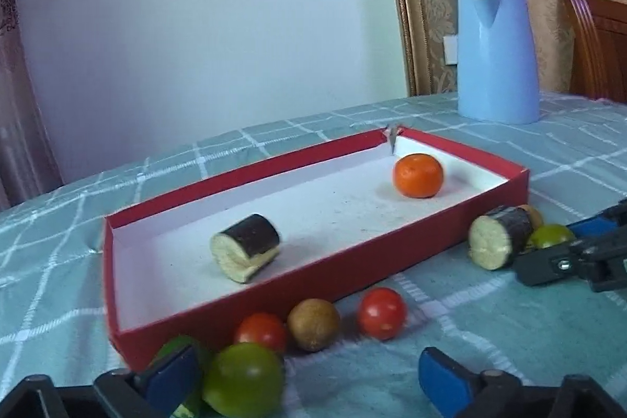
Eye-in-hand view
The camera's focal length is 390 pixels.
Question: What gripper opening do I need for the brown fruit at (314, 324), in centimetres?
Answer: 2.6

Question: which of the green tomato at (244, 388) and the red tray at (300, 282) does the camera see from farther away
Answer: red tray

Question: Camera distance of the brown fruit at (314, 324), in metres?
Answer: 0.187

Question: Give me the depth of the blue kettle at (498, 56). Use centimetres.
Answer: 50.6

